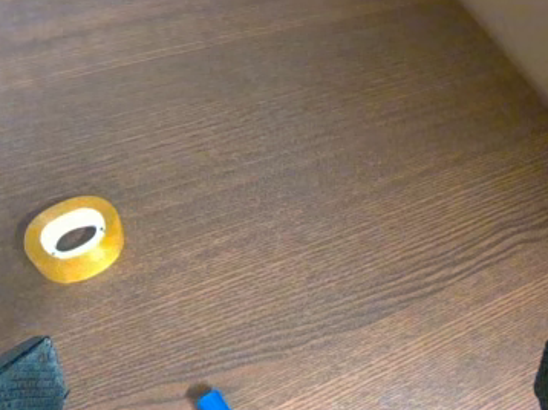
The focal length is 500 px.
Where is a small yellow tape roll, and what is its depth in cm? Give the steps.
Location: (71, 265)
Edges: (56, 203), (93, 276)
Span in the image = √((93 − 56)² + (276 − 203)²) = 82 px
Actual span ≈ 5.4 cm
Depth = focal length × actual span / span in the image = 500 × 5.4 / 82 = 32.9 cm
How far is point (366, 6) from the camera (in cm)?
51.4
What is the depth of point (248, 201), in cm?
37.3
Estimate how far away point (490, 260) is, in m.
0.38
